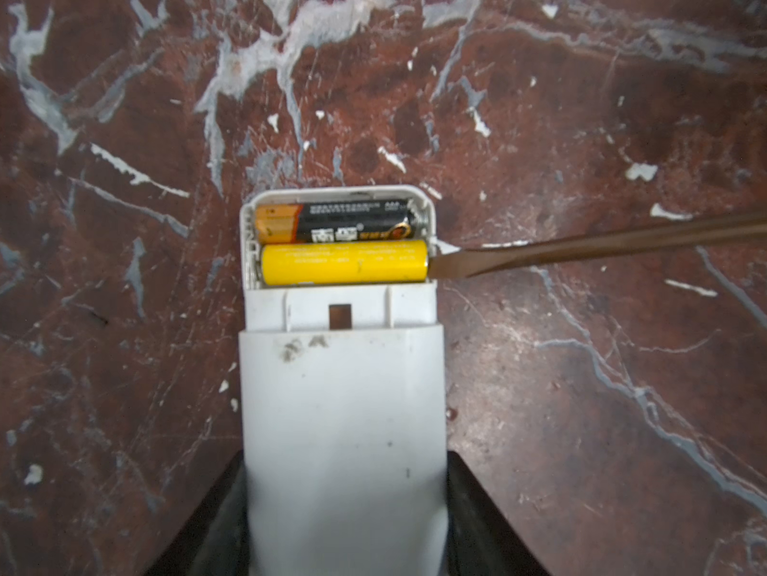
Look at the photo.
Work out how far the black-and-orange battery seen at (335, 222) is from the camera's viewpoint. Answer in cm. 8.5
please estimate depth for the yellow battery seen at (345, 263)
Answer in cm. 8.3
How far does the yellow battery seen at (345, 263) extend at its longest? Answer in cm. 4.3
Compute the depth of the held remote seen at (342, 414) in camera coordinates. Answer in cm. 8.1
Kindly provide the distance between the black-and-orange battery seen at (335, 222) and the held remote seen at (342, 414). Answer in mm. 46
